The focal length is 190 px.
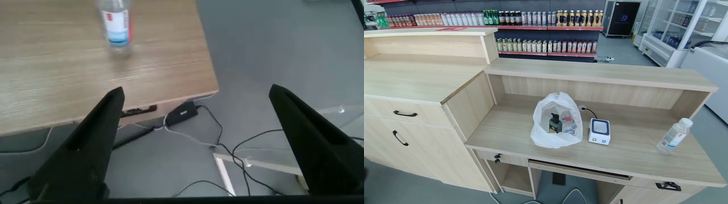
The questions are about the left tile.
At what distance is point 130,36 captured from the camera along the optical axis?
40.5 centimetres

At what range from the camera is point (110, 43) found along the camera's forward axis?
39.6 centimetres

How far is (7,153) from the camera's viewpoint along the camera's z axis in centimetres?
78.0
